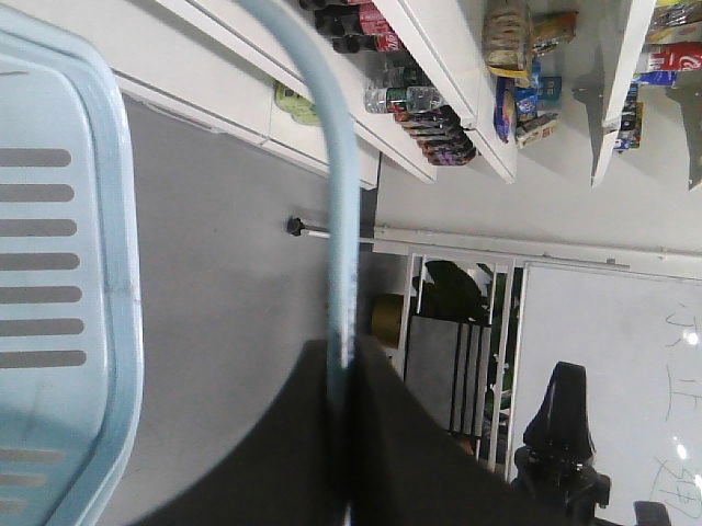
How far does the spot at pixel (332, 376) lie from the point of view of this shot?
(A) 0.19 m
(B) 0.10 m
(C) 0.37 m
B
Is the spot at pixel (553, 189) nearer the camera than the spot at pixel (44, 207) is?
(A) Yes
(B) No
B
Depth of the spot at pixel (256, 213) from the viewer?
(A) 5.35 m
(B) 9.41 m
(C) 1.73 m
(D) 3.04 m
C
